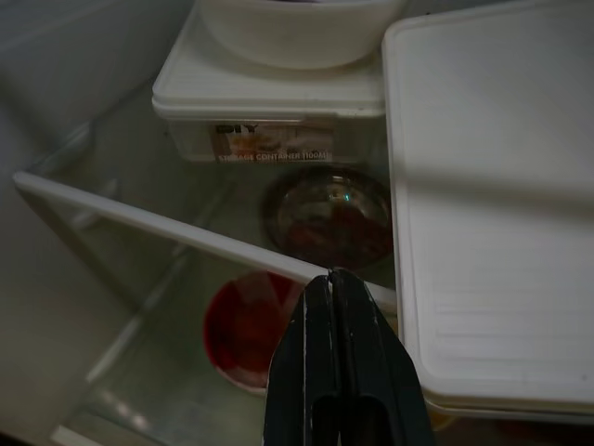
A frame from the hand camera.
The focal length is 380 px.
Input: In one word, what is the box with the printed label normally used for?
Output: Storage
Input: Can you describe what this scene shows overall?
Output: This is a dim view of what looks like the inside of a refrigerator, with white-lidded boxes and a white bowl near the top. A metallic-looking bowl and a red bowl sit further down, around a shelf with a white edge. A dark gripper reaches in from the bottom of the picture.
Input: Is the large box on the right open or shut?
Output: Shut, with its lid on
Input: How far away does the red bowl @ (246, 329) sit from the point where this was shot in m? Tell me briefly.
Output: The depth is 0.364 m.
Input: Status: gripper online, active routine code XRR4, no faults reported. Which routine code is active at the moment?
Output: The active routine code is XRR4.
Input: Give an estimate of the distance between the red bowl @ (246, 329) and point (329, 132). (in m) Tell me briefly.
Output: approx 0.211 m
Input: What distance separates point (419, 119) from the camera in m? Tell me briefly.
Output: Around 0.196 m.
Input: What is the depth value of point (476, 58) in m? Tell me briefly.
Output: Its depth is about 0.214 m.
